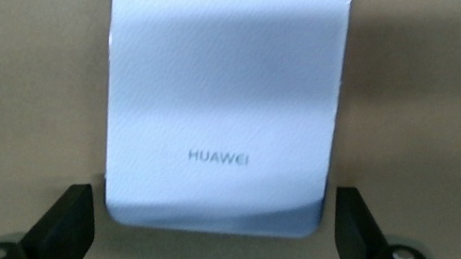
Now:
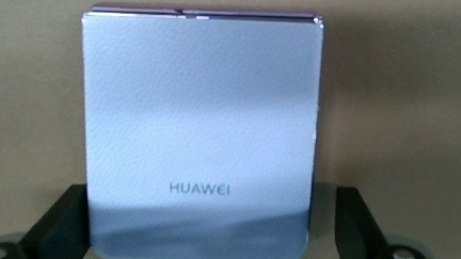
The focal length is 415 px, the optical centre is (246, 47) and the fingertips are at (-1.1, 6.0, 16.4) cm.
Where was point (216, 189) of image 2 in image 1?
[235, 158]
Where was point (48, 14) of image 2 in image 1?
out of view
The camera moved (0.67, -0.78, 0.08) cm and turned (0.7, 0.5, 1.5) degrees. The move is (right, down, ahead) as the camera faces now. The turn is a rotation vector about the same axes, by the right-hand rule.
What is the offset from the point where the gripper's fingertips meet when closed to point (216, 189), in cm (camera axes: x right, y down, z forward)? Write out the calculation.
Same point in image 1: (235, 158)
Lens distortion: small
Without the rotation = (235, 158) rotated by (-0.7, -0.5, -1.5) degrees = (234, 164)
Shift in y = 164 − 189 = -25 px
Pixels from centre = 164 − 47 = 117 px
Depth = (focal length × move down − pixels from centre × move ahead) / shift = (415 × (-0.78) − 117 × 0.08) / (-25) = (-323.7 − 9.36) / (-25) = -333.06 / (-25) = 13.3 cm
Right of the camera = (x − centre x) × depth / focal length = (216 − 246) × 13.3 / 415 = -1.0 cm
Down from the camera = (y − centre y) × depth / focal length = (189 − 47) × 13.3 / 415 = 4.6 cm
From the fingertips = (right, down, depth) − fingertips = (-1.0, 4.6, 13.3) − (-1.1, 6.0, 16.4) = (0.1, -1.4, -3.1) cm
Would the fingertips close on that exact spot? maybe
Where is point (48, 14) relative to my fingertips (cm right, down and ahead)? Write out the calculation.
Same point in image 1: out of view, so can't triangulate
Estimated depth ≈ 14.5 cm
Right of the camera = (x − centre x) × depth / focal length = (48 − 246) × 14.5 / 415 = -6.9 cm
Down from the camera = (y − centre y) × depth / focal length = (14 − 47) × 14.5 / 415 = -1.2 cm
From the fingertips = (right, down, depth) − fingertips = (-6.9, -1.2, 14.5) − (-1.1, 6.0, 16.4) = (-5.8, -7.2, -1.9) cm
Would the fingertips close on that exact spot? no
